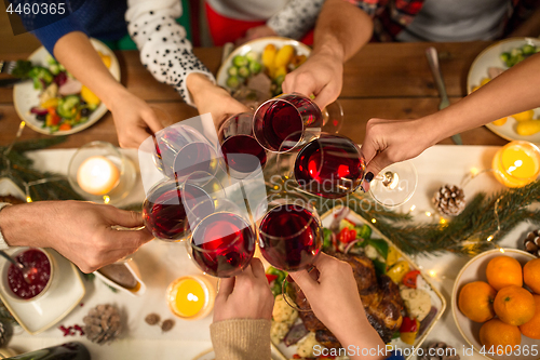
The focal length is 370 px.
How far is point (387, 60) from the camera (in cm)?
83.5
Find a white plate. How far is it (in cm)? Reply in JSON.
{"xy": [32, 94], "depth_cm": 84.6}
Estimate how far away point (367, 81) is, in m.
0.828
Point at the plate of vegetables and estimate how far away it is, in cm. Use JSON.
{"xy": [58, 94], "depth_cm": 85.5}
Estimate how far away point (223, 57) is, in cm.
85.8
